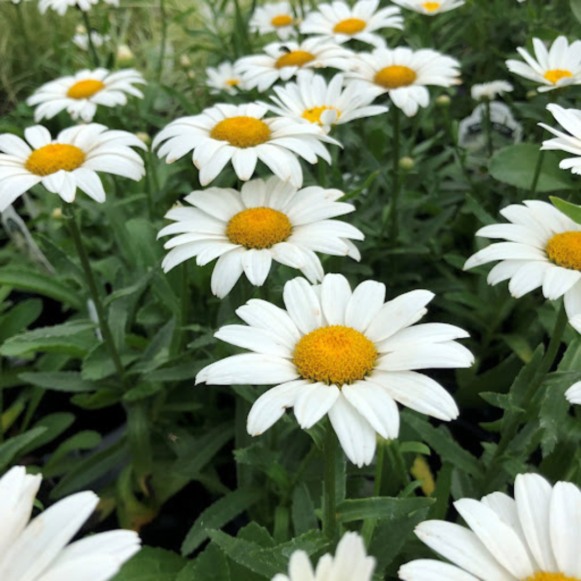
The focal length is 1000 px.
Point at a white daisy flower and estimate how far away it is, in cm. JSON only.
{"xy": [340, 360], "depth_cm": 28.3}
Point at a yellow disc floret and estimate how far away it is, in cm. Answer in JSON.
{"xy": [334, 355], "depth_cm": 28.5}
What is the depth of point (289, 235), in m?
0.354
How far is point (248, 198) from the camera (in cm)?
36.8
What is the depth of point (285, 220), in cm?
35.6
